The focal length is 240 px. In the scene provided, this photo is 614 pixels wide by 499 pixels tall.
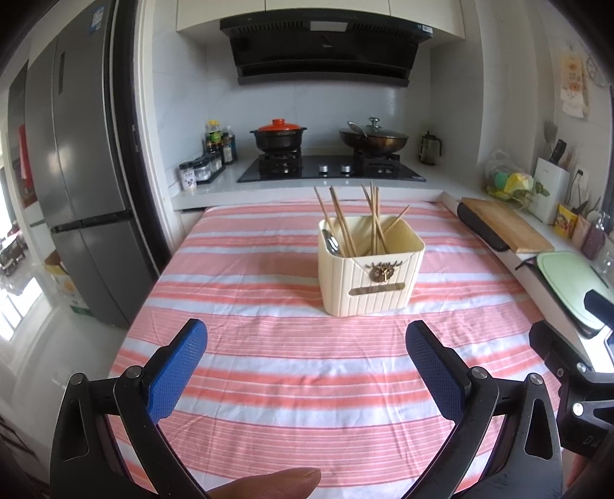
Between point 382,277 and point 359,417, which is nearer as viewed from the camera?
point 359,417

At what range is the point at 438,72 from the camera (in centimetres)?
84.3

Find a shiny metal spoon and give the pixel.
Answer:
(332, 242)

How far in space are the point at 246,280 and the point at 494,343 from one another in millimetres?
494

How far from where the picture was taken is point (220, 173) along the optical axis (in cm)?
98.2

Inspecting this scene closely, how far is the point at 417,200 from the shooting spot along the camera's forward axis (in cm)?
78.1

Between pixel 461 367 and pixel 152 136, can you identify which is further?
pixel 152 136

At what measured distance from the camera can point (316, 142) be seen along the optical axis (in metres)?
1.20

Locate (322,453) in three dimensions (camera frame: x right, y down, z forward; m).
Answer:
(0.021, 0.235, 0.206)

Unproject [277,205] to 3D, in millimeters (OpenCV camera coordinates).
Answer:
(-90, -160, 765)

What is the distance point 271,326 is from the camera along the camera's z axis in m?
0.38

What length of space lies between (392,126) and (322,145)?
0.42 m

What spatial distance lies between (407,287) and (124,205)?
96.2cm

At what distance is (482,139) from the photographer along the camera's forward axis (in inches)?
27.52

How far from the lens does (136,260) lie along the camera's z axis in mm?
846

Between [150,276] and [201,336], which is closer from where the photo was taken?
[201,336]

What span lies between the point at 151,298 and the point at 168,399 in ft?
1.46

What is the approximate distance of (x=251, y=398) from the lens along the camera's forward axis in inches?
10.65

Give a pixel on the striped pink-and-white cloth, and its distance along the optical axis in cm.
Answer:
(288, 346), 34.4 cm

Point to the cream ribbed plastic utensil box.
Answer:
[370,269]
